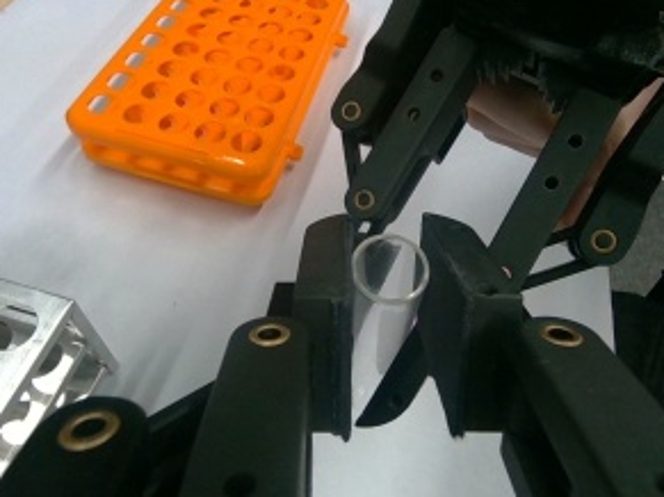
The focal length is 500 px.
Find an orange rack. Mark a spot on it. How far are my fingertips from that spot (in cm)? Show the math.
Where the fingertips would meet: at (385, 252), depth ≈ 11.2 cm
Orange rack: at (188, 115), depth ≈ 29.5 cm
Ahead = object depth - fingertip depth = 29.5 - 11.2 = 18.3 cm
Right of the fingertips ≈ -10.0 cm
Down from the fingertips ≈ -7.1 cm
Total distance = √(ahead² + right² + down²) = √(18.3² + (-10.0)² + (-7.1)²) = 22.0 cm
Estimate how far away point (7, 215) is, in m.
0.295
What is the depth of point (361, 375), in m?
0.103
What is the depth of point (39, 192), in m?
0.307
